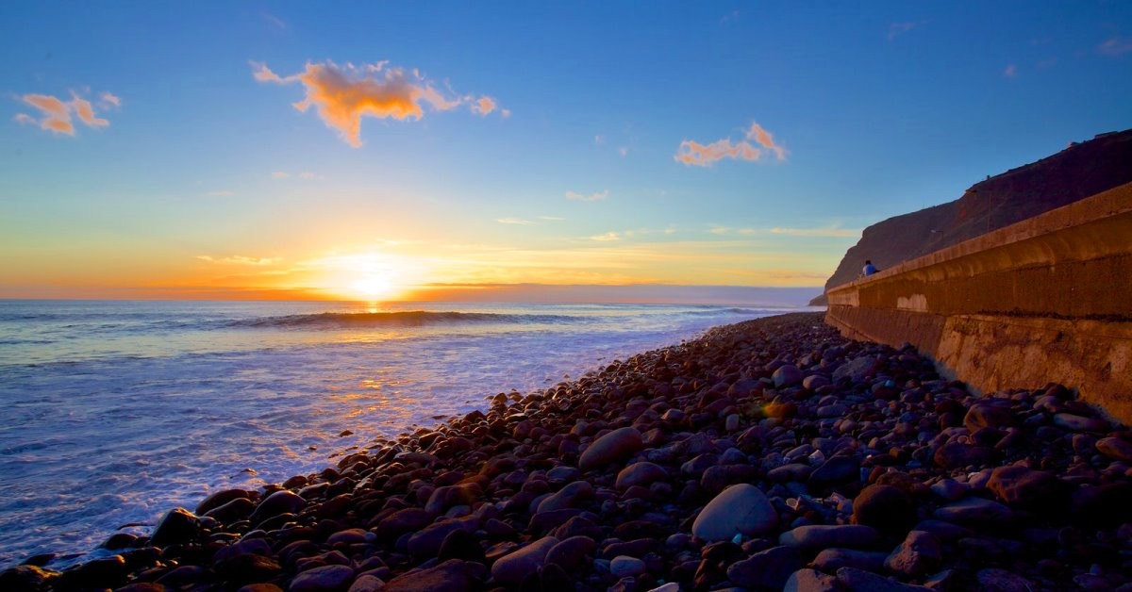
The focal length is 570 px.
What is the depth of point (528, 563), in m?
2.160
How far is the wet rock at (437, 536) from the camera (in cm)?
262.0
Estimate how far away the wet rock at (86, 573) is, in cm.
271.1
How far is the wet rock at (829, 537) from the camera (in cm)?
186.6
